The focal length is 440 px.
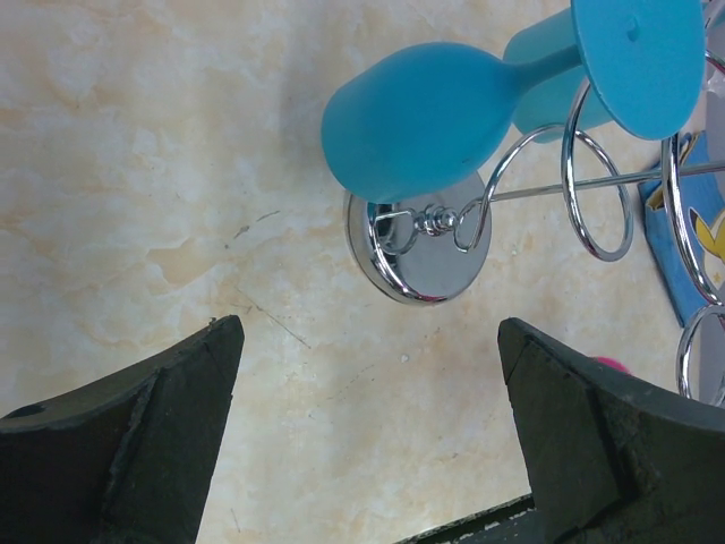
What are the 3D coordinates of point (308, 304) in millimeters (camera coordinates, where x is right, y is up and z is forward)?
(-45, -24, 338)

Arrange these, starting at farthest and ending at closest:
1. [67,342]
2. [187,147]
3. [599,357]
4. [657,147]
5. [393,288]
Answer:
[657,147] > [599,357] > [393,288] > [187,147] > [67,342]

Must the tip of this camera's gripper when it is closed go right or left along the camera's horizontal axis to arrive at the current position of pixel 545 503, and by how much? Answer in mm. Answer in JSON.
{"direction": "right", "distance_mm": 44}

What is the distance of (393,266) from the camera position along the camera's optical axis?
35.9 centimetres

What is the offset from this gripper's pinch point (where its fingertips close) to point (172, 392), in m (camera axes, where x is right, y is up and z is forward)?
(-0.045, -0.008, -0.050)

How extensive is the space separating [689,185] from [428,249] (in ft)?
1.639

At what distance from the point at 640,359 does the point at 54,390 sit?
2.150ft

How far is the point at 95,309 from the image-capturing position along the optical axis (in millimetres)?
264

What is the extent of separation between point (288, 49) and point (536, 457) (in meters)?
0.317

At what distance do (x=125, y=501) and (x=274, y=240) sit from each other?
25.2 centimetres

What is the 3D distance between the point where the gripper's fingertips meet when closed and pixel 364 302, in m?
0.215

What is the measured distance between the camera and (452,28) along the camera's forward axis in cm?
41.1

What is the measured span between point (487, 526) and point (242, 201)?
0.396m

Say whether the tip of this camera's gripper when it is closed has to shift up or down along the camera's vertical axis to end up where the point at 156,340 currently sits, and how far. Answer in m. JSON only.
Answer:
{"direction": "down", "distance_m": 0.024}

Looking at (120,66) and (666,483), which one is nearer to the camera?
(666,483)

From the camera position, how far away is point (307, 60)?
33.4 centimetres

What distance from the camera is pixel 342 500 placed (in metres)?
0.356

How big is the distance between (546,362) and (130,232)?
25.7cm

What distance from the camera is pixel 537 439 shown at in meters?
0.115

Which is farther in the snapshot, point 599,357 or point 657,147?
point 657,147

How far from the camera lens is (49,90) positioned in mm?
250

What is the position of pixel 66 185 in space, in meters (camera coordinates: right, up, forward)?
(-0.176, 0.051, 0.255)

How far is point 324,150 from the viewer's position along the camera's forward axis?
0.266 metres

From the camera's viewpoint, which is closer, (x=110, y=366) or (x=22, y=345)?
(x=22, y=345)

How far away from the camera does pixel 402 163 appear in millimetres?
228

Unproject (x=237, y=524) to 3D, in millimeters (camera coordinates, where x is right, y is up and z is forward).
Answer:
(-93, -179, 312)

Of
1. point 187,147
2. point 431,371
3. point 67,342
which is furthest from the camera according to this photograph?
point 431,371
